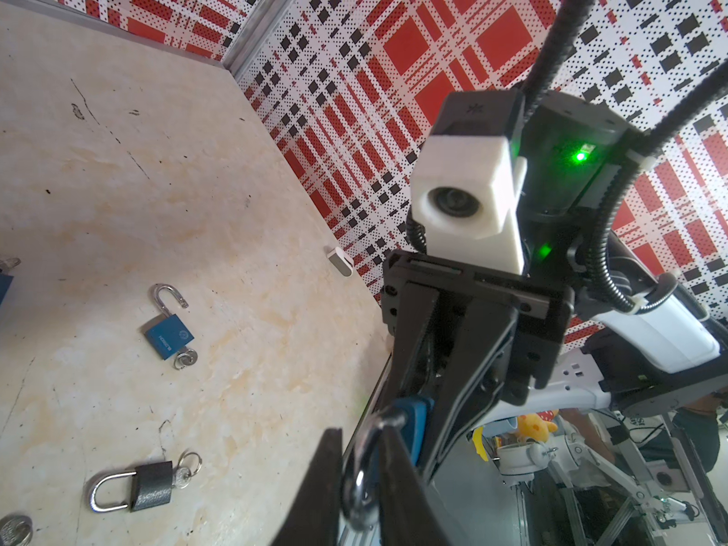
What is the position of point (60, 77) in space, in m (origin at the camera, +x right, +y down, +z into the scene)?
(-0.380, -0.229, 0.377)

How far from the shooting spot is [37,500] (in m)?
0.223

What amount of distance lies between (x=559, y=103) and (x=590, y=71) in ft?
1.678

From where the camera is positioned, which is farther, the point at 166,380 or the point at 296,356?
the point at 296,356

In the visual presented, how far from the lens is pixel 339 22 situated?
64.4cm

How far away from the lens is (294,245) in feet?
1.941

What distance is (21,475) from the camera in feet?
0.731

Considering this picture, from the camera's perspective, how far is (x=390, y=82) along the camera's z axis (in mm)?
646

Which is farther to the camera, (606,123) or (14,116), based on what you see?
(14,116)

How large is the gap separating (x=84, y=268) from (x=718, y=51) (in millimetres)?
904

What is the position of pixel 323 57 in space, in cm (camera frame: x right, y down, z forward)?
(-9.0, -44.7, 67.6)

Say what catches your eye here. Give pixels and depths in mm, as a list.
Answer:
- key (186, 358): 344 mm

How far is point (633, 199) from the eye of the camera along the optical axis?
1.869 feet

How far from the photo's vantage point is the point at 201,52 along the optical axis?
25.88 inches

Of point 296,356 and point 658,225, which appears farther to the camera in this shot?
point 658,225

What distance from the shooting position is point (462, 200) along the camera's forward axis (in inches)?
4.59

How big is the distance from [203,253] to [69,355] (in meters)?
0.185

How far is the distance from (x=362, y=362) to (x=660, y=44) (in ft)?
2.302
